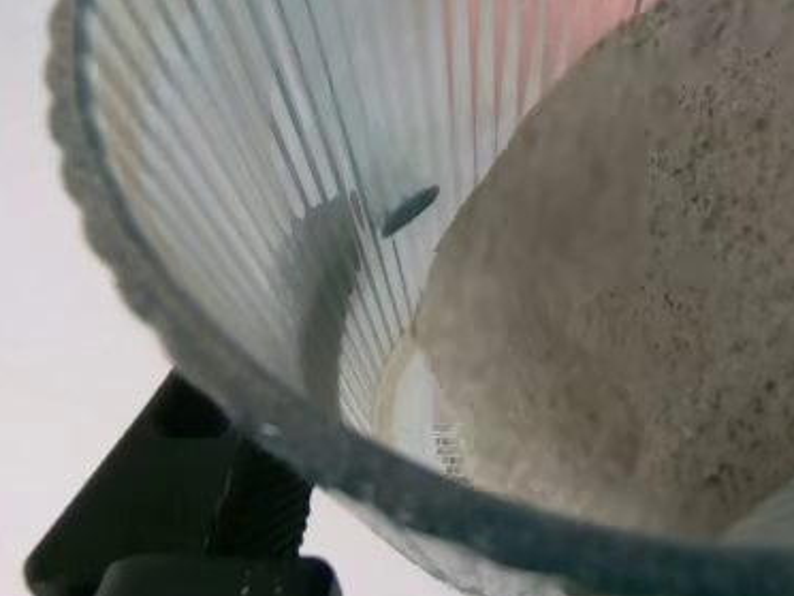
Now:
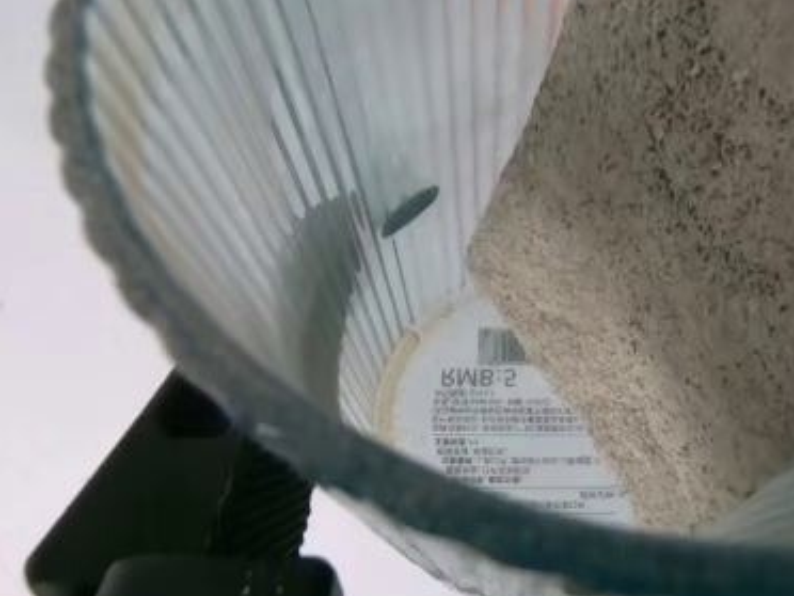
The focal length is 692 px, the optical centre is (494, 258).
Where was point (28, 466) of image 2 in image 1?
out of view
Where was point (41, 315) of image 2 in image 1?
out of view
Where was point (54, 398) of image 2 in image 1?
out of view
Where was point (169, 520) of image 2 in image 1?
on the gripper
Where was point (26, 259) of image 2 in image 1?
out of view
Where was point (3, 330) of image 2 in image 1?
out of view
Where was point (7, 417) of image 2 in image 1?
out of view
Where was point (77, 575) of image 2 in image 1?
on the gripper
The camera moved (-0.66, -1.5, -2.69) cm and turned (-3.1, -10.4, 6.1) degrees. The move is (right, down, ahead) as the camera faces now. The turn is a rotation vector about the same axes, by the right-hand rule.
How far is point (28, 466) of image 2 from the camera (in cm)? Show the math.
Match in image 1: out of view, so can't triangulate
Depth by eye: about 32.3 cm
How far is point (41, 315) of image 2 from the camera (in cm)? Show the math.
Match in image 1: out of view, so can't triangulate
Depth by eye: about 32.1 cm
